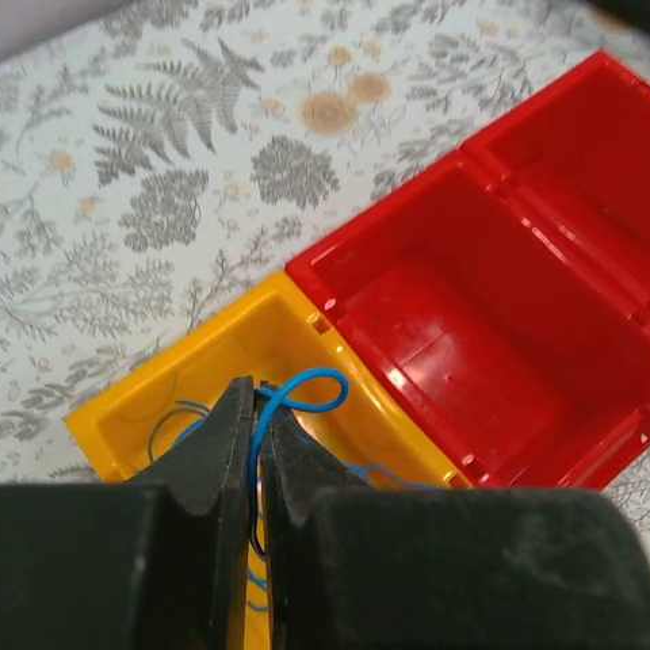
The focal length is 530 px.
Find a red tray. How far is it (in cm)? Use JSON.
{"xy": [535, 371], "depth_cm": 31.4}
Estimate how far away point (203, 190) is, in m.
0.36
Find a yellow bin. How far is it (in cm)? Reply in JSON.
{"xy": [270, 335], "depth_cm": 27.5}
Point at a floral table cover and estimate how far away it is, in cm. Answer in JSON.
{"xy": [50, 217], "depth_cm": 35.2}
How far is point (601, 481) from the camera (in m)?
0.26
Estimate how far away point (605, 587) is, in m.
0.03
